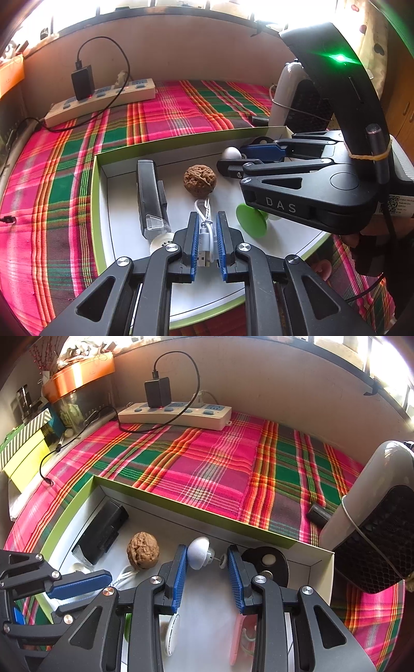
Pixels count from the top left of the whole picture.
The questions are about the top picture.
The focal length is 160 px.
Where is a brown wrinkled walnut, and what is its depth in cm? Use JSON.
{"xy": [200, 181], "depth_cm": 13.6}
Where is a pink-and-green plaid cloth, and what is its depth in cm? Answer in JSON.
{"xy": [165, 114], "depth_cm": 24.4}
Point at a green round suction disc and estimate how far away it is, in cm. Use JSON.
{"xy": [251, 220], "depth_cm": 12.0}
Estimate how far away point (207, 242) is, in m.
0.112
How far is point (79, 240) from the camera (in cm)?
10.1
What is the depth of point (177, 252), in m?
0.075
